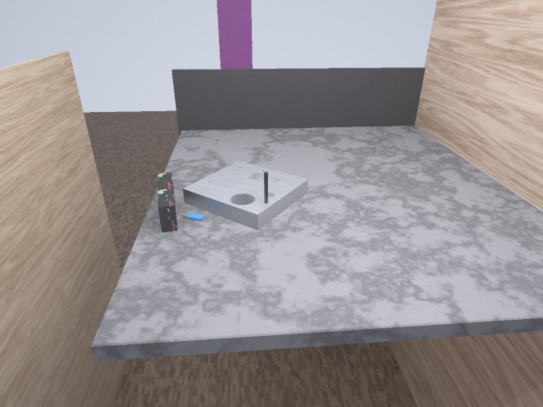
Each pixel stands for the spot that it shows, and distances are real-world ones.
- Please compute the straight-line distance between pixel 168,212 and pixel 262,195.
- About 7.3 in.
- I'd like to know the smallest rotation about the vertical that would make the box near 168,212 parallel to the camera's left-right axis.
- About 75°.
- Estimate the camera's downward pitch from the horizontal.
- About 28°.
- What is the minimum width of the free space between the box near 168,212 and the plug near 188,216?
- About 0.5 in.
